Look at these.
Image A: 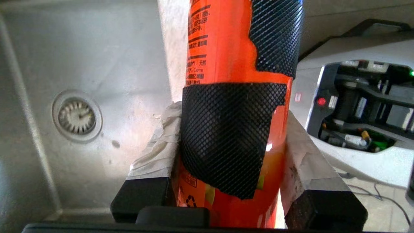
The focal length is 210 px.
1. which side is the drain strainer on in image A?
left
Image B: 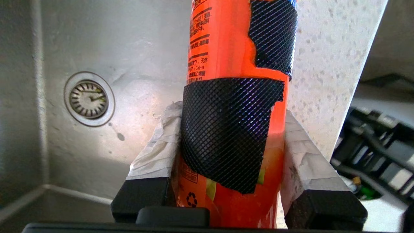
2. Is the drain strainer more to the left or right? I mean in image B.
left
